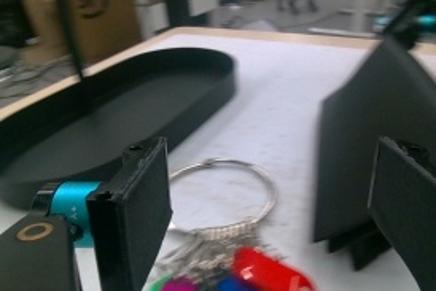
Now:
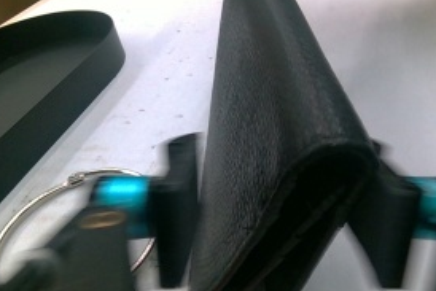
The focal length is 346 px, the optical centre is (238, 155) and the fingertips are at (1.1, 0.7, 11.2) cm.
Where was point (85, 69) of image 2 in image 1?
[215, 91]
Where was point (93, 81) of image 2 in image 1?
[218, 101]
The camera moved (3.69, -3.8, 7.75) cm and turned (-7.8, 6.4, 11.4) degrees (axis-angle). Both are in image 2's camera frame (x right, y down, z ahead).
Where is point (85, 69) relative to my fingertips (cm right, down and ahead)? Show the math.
In image 1: (215, 91)
Lens distortion: small
With the camera's turn undone = (215, 91) rotated by (7.8, -6.4, -11.4) degrees = (157, 50)
Shift in x = 157 - 85 = 72 px
Pixels from centre = 157 - 238 = -81 px
Depth = (focal length × move right - pixels from centre × move ahead) / shift = (346 × 3.69 - (-81) × 7.75) / 72 = (1276.74 - (-627.75)) / 72 = 1904.49 / 72 = 26.5 cm
Right of the camera ≈ -11.9 cm
Down from the camera ≈ -6.7 cm
Offset = (right, down, depth) - fingertips = (-11.9, -6.7, 26.5) - (1.1, 0.7, 11.2) = (-13.0, -7.4, 15.3) cm
Between the fingers? no
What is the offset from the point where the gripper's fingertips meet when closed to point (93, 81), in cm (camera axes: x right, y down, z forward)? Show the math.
In image 1: (218, 101)
Lens distortion: small
With the camera's turn undone = (218, 101) rotated by (7.8, -6.4, -11.4) degrees = (162, 60)
Shift in x = 162 - 93 = 69 px
Pixels from centre = 162 - 238 = -76 px
Depth = (focal length × move right - pixels from centre × move ahead) / shift = (346 × 3.69 - (-76) × 7.75) / 69 = (1276.74 - (-589)) / 69 = 1865.74 / 69 = 27.0 cm
Right of the camera = (x - centre x) × depth / focal length = (93 - 238) × 27.0 / 346 = -11.3 cm
Down from the camera = (y - centre y) × depth / focal length = (81 - 155) × 27.0 / 346 = -5.8 cm
Offset = (right, down, depth) - fingertips = (-11.3, -5.8, 27.0) - (1.1, 0.7, 11.2) = (-12.4, -6.5, 15.8) cm
Between the fingers? no
